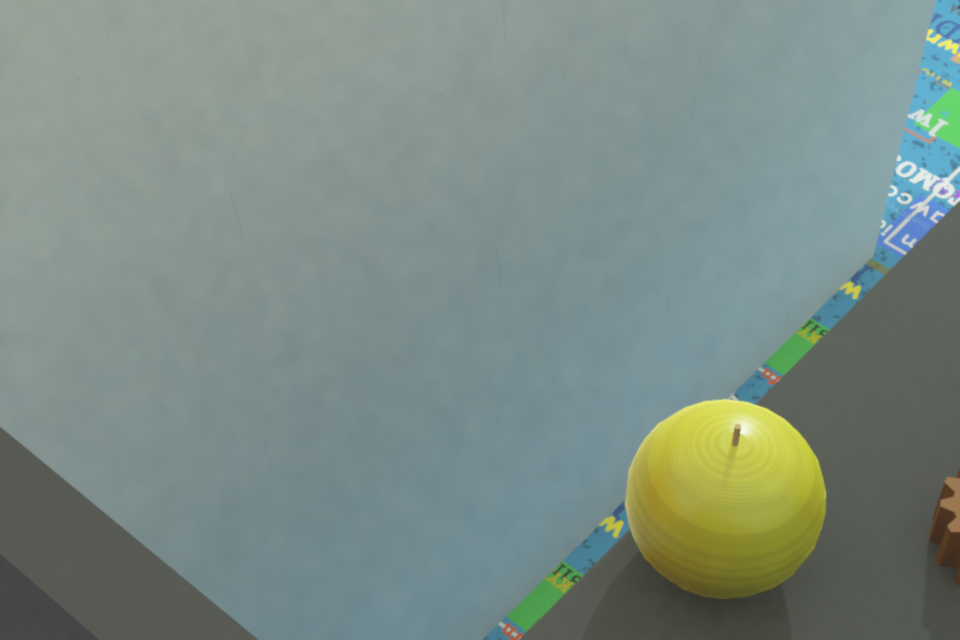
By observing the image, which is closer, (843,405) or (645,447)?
(645,447)

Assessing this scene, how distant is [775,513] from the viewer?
668 mm

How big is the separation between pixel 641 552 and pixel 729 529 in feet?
0.153

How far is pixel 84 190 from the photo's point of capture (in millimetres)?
927

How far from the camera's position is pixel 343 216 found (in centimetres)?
112.7

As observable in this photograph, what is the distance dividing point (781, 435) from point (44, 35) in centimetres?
38.6

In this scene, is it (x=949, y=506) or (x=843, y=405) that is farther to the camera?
(x=843, y=405)

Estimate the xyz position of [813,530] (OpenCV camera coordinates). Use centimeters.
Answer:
(12.1, 7.6, 68.3)

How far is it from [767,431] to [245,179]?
43.3cm

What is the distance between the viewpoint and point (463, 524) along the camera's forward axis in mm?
1515

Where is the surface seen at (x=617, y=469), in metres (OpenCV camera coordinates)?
(0.126, 0.137, 1.726)

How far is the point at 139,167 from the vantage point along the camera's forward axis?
951 mm

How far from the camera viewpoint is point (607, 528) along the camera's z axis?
176.4 cm

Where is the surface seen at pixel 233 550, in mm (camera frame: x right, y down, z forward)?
(-162, 151, 1239)

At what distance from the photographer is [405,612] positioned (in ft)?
4.976

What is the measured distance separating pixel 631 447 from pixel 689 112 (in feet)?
1.306

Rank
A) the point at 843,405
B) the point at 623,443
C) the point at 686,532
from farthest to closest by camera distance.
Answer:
the point at 623,443 → the point at 843,405 → the point at 686,532

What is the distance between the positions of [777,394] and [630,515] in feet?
0.377

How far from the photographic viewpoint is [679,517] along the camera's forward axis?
672mm

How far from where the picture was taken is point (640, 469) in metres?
0.690

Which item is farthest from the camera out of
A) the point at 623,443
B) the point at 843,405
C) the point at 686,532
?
the point at 623,443

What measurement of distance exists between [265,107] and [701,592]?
431 millimetres
